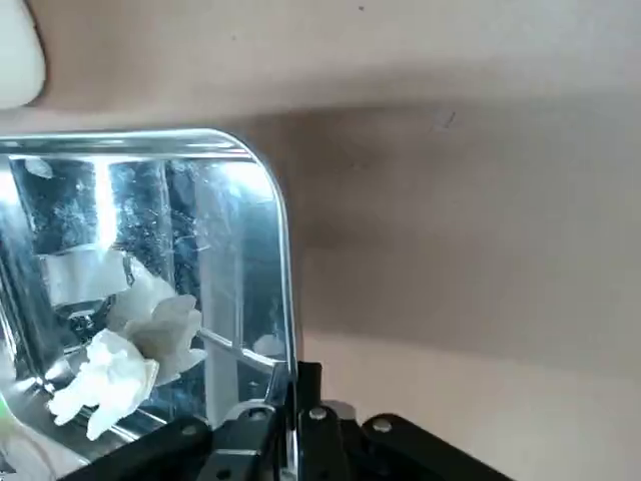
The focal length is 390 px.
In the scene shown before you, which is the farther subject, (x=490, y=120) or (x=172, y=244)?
(x=490, y=120)

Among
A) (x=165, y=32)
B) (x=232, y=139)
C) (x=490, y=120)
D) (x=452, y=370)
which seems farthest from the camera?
(x=452, y=370)

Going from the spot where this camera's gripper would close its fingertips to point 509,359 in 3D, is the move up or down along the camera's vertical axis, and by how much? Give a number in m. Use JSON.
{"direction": "down", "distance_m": 0.050}

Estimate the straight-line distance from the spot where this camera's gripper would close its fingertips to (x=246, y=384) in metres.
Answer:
0.027

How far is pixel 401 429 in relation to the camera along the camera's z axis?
0.100 meters

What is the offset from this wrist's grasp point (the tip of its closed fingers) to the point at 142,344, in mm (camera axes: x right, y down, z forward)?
(-73, -8, 19)

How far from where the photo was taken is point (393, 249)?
33.6cm

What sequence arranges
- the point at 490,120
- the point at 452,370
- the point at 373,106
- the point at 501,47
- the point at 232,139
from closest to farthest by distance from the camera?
the point at 232,139 < the point at 501,47 < the point at 490,120 < the point at 373,106 < the point at 452,370

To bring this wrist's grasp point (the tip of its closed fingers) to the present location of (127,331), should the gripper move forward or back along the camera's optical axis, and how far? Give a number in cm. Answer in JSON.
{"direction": "forward", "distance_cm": 2.4}

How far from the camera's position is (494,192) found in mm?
289

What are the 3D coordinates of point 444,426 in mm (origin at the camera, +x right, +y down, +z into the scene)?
(129, 194, 405)

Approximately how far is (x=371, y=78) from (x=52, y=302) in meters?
0.257

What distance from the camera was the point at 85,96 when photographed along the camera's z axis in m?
0.375

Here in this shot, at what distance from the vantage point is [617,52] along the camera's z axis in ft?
0.761

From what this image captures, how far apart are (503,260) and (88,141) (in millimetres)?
289

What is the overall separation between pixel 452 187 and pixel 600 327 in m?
0.163

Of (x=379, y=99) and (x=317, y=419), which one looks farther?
(x=379, y=99)

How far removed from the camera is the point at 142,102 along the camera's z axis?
0.357 meters

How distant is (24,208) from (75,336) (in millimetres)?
78

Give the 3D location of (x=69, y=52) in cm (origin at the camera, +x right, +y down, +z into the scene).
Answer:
(-23.6, -17.7, 35.9)

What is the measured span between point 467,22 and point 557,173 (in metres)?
0.120

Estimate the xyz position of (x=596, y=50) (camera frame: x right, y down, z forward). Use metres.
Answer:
(0.167, -0.117, 0.235)

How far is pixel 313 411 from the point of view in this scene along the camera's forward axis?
0.110 m

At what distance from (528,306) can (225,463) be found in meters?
0.303

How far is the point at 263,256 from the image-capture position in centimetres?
14.6

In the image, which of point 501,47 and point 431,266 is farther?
point 431,266

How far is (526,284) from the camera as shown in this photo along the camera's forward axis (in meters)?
0.310
